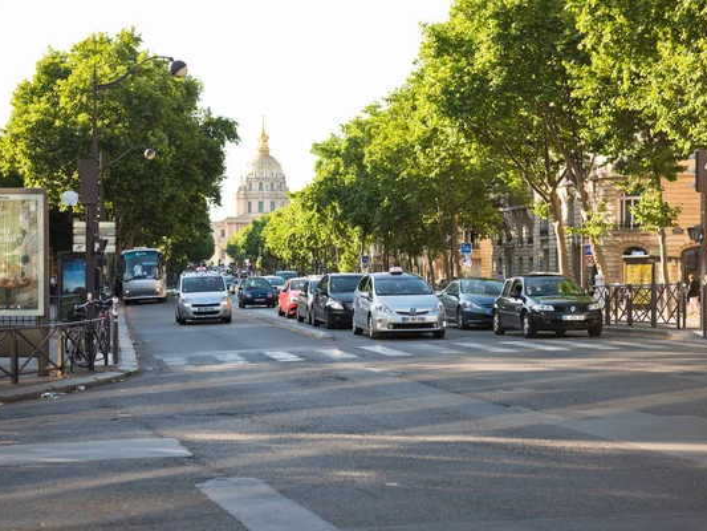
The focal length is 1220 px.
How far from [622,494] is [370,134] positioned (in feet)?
231

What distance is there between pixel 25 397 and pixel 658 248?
5071 cm

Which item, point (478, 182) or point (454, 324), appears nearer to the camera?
point (454, 324)

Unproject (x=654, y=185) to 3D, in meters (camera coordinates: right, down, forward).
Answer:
(10.14, -2.70, 41.29)

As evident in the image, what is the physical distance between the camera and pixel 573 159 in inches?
1770

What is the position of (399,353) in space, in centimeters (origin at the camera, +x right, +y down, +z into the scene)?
(89, 170, 2360)

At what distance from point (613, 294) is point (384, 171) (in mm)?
33511

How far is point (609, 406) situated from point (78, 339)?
32.0 feet

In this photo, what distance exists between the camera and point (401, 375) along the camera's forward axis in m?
18.4

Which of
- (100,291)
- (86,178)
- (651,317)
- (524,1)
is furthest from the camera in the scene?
(524,1)

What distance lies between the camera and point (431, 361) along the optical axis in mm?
21099

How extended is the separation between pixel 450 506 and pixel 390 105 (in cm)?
6534

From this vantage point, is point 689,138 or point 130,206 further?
point 130,206

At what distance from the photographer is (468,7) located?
4202 cm

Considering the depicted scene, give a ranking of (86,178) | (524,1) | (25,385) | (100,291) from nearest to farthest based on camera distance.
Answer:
(25,385)
(86,178)
(100,291)
(524,1)

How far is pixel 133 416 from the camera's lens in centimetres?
1364

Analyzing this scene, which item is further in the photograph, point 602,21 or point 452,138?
point 452,138

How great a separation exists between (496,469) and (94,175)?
14635 millimetres

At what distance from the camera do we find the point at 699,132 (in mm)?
30455

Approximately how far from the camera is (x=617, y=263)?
6402 centimetres

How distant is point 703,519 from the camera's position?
730 centimetres

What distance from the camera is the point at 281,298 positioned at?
4690 centimetres

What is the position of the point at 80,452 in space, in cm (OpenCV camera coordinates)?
(-238, 162, 1064)
